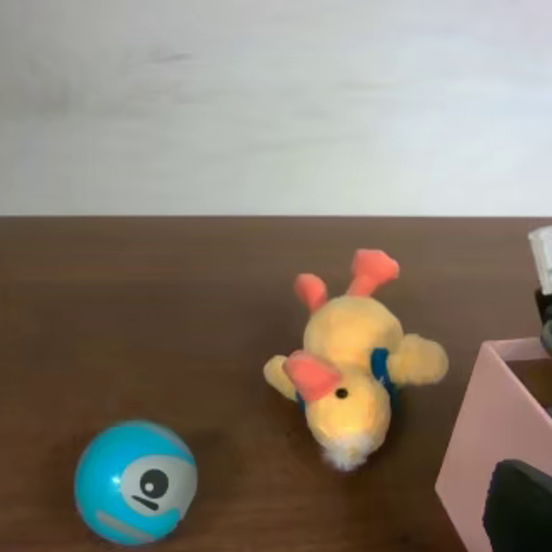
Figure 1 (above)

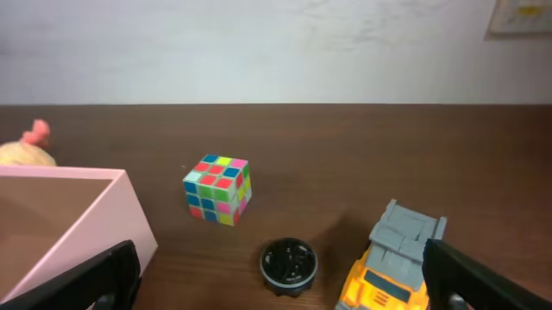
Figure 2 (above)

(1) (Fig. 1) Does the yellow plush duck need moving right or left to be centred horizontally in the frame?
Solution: Left
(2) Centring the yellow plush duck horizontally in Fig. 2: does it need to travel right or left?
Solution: Right
